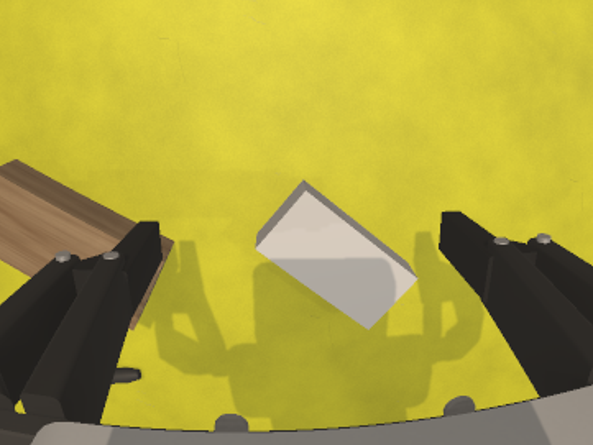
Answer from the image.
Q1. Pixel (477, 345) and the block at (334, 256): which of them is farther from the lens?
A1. pixel (477, 345)

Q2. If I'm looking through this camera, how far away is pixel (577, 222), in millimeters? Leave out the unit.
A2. 230

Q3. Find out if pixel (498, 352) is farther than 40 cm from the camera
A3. no

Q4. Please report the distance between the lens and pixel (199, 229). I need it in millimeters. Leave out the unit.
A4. 220

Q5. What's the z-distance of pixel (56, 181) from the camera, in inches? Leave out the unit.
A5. 8.2

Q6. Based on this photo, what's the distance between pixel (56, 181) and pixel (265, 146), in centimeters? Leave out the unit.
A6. 10.2

